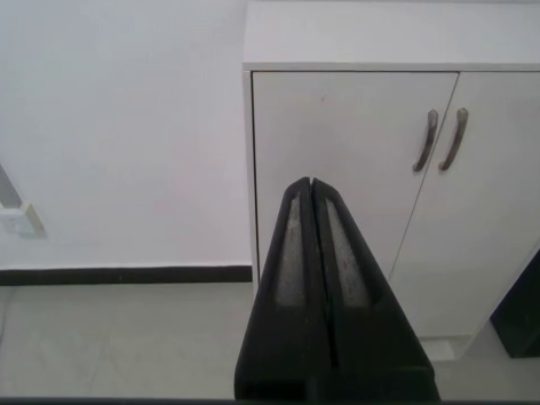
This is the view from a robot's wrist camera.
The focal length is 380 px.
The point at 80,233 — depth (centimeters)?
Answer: 107.2 cm.
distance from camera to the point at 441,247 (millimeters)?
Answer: 714 mm.
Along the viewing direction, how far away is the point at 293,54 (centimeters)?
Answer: 47.5 cm.
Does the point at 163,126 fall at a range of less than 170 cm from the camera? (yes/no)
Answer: Yes.
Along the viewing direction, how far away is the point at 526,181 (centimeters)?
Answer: 61.0 cm.
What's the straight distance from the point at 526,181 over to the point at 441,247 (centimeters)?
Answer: 18.7 cm.
